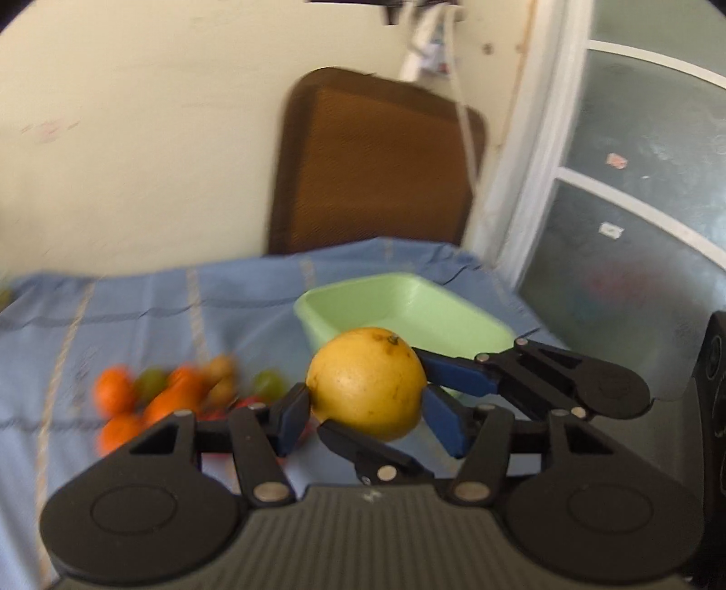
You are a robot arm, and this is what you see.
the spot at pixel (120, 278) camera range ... 371 mm.
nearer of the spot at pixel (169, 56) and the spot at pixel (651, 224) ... The spot at pixel (169, 56).
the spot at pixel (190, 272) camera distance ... 413 mm.
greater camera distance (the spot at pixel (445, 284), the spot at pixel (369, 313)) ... The spot at pixel (445, 284).
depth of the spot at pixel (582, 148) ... 458 mm.
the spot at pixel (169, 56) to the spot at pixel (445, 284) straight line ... 523 mm.
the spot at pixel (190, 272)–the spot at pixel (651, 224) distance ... 690 mm.
